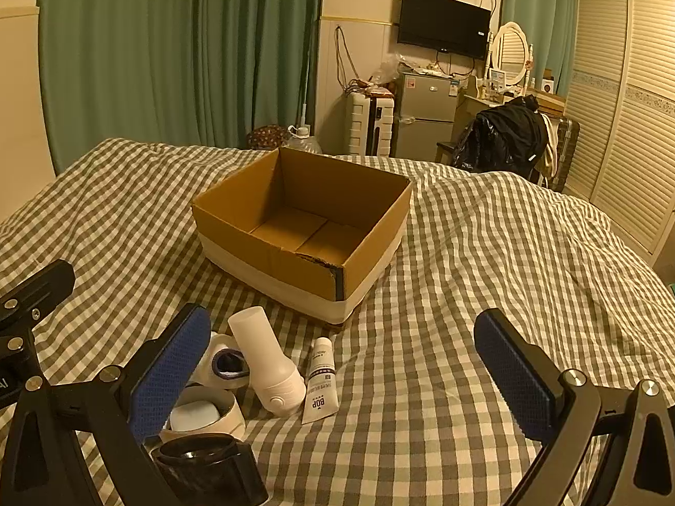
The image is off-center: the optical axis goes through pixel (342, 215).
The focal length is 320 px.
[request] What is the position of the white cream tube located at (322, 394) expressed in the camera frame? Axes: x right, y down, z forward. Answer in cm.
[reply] (-1.7, 14.5, 23.2)
